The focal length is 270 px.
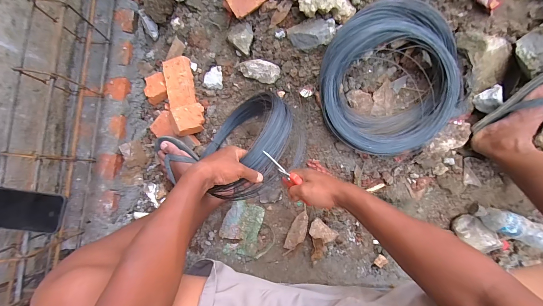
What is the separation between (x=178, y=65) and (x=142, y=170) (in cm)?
33.3

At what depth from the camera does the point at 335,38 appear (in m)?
0.62

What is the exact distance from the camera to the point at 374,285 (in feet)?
2.44

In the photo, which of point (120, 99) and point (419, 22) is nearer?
point (419, 22)

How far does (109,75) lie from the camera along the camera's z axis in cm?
78.4

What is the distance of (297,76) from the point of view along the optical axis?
0.70 metres

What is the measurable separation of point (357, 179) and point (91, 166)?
729 millimetres

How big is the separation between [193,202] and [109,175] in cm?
49.1

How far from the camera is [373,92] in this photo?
0.69 m

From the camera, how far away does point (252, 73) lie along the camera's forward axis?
28.80 inches

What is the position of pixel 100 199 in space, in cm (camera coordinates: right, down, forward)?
(-47.6, 13.0, 73.6)

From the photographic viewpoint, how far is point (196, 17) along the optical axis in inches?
31.49

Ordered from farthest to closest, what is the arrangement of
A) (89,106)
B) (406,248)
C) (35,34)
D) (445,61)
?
(89,106) → (35,34) → (445,61) → (406,248)

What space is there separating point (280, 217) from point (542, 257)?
2.468 feet

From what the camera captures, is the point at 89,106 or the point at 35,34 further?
the point at 89,106

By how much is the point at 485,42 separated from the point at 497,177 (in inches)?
13.85

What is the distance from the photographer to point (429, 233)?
34.7cm

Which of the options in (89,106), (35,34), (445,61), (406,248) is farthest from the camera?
(89,106)

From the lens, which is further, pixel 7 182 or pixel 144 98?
pixel 144 98

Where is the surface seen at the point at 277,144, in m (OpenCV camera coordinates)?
(0.012, -0.017, 0.551)

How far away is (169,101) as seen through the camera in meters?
0.80

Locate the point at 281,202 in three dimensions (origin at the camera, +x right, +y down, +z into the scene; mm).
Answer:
(27, 140, 755)

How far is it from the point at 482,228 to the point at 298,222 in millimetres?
494
